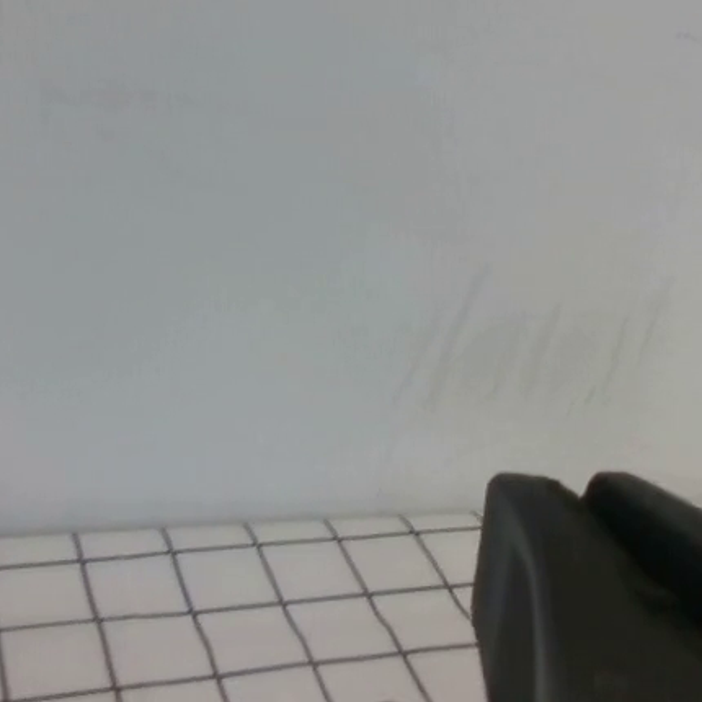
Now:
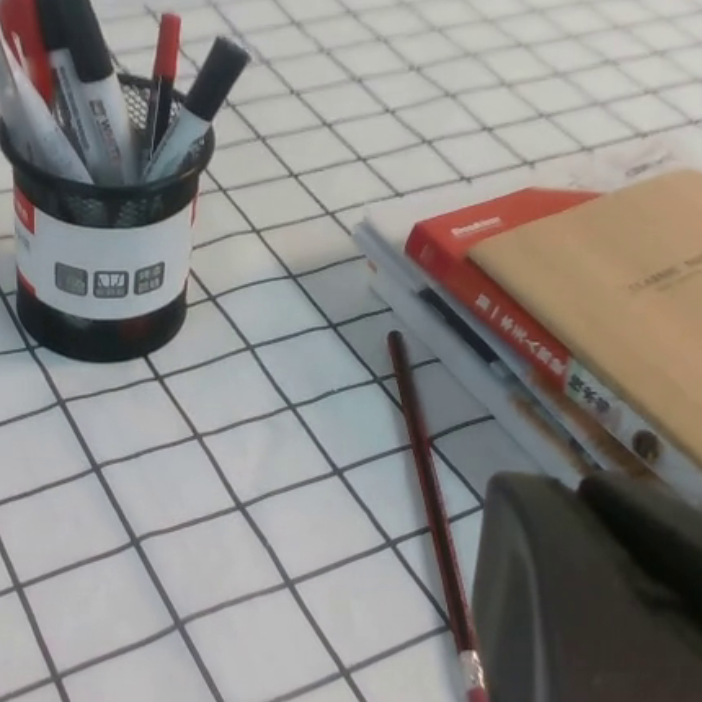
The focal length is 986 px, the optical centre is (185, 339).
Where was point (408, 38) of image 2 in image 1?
out of view
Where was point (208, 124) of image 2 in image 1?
out of view
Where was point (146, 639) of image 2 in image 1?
out of view
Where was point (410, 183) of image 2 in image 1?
out of view
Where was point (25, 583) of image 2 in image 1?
out of view
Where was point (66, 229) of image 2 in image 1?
out of view
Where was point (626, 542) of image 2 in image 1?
on the gripper
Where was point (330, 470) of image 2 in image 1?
out of view
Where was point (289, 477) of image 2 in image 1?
out of view
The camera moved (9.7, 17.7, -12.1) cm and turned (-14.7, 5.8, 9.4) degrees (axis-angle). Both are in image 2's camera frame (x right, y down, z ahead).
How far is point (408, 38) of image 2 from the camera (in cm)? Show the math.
Same point in image 1: out of view, so can't triangulate
Depth by eye ~ 71.2 cm
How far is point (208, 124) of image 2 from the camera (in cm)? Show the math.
Same point in image 1: out of view, so can't triangulate
Depth by eye ~ 41.0 cm
